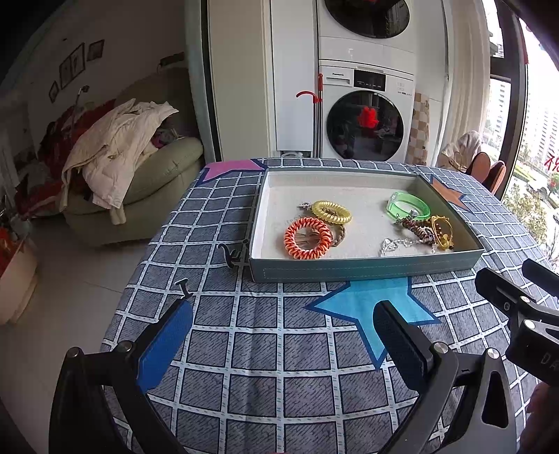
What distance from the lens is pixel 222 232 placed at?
28.3 cm

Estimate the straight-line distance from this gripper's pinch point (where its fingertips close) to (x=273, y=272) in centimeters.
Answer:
7.2

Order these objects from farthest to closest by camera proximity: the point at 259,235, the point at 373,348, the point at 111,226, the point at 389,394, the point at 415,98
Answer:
the point at 415,98, the point at 111,226, the point at 259,235, the point at 373,348, the point at 389,394

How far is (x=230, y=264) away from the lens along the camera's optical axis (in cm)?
23.6

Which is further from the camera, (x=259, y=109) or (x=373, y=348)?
(x=259, y=109)

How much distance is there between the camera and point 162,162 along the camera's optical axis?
0.768m

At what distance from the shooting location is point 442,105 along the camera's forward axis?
3.279ft

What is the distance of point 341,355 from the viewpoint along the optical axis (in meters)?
0.154

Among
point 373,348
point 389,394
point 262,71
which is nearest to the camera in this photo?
point 389,394

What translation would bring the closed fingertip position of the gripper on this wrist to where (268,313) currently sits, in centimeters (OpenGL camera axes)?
(-1.2, -3.3, -5.7)

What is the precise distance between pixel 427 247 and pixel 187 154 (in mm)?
968

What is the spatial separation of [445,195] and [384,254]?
27.9 centimetres

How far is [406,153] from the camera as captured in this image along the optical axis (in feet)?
3.962

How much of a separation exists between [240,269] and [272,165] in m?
0.291

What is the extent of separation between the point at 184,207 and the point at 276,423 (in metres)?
0.333

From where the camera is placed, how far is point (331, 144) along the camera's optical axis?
1199 millimetres

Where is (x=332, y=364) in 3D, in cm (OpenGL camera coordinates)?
(4.1, -10.1, -14.9)

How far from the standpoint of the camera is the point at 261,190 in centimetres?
29.7

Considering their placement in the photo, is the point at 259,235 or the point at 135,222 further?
the point at 135,222

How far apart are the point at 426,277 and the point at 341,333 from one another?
128mm

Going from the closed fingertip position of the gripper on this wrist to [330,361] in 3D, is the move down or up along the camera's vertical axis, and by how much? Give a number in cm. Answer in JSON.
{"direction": "down", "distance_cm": 6.4}

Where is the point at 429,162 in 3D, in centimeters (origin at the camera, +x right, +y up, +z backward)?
(107.7, 55.8, -123.6)

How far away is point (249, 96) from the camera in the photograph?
0.837 meters

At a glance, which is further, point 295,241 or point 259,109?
point 259,109

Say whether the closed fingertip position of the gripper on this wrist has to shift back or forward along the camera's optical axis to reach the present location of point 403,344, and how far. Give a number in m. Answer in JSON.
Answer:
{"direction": "back", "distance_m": 0.063}

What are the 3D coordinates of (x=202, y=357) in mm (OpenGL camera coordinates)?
(-68, -102, -156)

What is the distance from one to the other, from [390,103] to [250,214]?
4.022 ft
